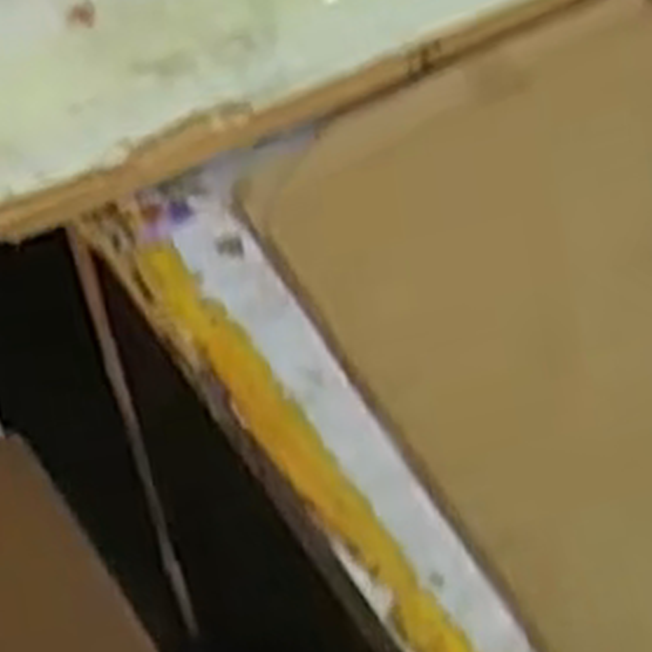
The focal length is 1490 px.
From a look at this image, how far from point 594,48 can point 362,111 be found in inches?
3.57

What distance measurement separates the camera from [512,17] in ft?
1.86

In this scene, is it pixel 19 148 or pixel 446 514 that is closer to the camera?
pixel 446 514

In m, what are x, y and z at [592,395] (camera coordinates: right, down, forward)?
(0.084, 0.022, 0.470)

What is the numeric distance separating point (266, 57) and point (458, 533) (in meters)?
0.20

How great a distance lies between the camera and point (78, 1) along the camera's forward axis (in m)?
0.57

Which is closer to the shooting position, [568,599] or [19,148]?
[568,599]

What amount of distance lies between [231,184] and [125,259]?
4.8cm

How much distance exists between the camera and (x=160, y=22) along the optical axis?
564 mm

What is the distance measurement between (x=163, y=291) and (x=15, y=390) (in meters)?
0.42

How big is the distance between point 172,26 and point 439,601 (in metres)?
0.24

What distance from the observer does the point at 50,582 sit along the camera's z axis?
2.954 feet

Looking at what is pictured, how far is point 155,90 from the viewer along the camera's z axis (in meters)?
0.54

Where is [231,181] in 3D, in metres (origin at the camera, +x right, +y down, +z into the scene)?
(-0.035, -0.053, 0.544)

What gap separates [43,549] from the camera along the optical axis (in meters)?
0.91

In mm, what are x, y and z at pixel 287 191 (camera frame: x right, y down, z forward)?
(-14, -48, 534)

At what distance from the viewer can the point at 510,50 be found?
563 millimetres

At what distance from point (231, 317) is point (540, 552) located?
0.454ft

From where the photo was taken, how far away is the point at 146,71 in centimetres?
54.9

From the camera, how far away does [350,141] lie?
54.5cm
